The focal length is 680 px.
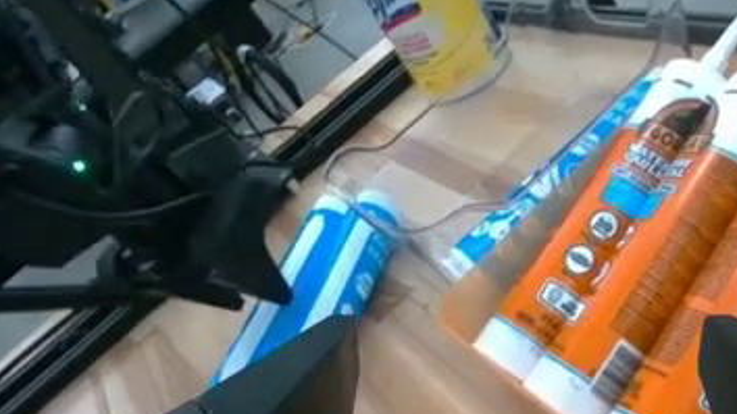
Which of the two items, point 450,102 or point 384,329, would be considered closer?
point 384,329

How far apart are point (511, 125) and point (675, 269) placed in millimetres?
305

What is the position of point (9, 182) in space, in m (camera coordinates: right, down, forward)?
(-0.190, -0.013, 0.390)

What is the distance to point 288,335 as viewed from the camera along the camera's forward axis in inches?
19.81

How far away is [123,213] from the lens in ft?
1.418

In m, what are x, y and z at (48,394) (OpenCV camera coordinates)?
(-0.329, 0.196, 0.750)

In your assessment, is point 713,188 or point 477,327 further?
point 477,327

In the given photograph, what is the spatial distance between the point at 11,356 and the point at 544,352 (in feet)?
2.335

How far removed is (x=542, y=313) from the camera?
35.6cm

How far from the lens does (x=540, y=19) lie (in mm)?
691

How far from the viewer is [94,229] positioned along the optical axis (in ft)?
1.380

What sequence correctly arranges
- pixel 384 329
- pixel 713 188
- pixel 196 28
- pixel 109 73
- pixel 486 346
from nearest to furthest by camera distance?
1. pixel 713 188
2. pixel 486 346
3. pixel 109 73
4. pixel 384 329
5. pixel 196 28

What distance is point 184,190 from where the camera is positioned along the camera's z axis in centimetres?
47.0

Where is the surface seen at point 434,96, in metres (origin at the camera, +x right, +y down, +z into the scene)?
(0.071, -0.116, 0.702)

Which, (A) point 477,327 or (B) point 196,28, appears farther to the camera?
(B) point 196,28

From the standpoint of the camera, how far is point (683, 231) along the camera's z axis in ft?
1.049

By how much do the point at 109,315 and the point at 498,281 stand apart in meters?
0.528

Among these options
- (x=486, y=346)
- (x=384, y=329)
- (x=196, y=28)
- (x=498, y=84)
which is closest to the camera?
(x=486, y=346)

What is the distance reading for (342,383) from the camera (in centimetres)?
9.6

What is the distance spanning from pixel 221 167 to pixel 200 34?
2.774 ft

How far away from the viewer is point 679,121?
36.2cm

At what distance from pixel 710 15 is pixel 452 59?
244 millimetres

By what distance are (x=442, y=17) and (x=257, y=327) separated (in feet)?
1.087
